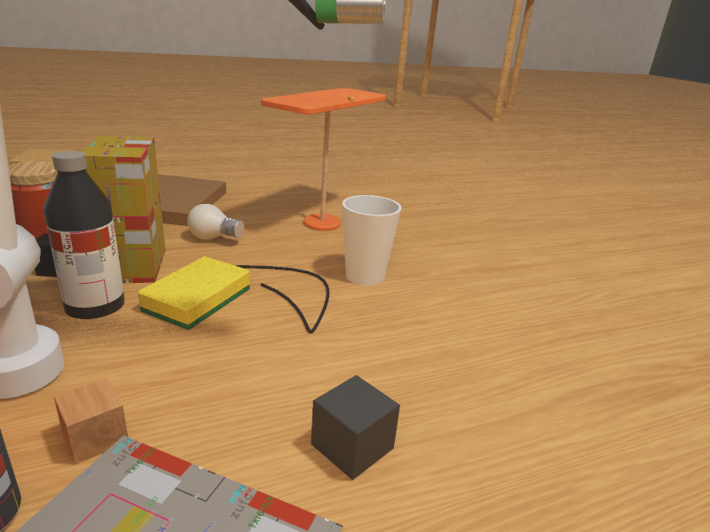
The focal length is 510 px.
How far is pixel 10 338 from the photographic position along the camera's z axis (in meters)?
0.44

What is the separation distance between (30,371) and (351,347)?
0.979 ft

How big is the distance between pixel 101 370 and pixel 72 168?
20.1cm

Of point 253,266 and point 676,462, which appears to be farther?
point 253,266

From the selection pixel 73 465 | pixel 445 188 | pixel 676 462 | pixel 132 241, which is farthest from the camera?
pixel 445 188

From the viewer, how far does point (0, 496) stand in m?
0.33

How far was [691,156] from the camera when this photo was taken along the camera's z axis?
5.194ft

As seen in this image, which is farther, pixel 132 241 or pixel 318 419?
pixel 132 241

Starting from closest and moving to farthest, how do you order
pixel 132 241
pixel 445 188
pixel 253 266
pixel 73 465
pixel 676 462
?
pixel 73 465 → pixel 676 462 → pixel 132 241 → pixel 253 266 → pixel 445 188

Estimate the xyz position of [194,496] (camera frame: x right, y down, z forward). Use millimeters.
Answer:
(-110, 159, 354)

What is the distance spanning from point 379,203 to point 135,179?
302mm

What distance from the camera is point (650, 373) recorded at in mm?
551

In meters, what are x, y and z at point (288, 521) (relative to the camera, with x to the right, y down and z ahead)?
(-0.044, 0.171, 0.341)

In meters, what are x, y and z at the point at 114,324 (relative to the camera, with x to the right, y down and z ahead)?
(-0.262, 0.063, 0.559)

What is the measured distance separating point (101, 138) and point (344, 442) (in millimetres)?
484

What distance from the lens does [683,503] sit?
1.316 feet

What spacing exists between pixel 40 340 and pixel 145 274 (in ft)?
0.60

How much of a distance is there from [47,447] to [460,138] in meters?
1.39

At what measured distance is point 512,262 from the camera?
78.0 centimetres

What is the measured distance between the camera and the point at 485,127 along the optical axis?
1.76 m

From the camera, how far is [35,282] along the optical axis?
0.62 m

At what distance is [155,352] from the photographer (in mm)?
520
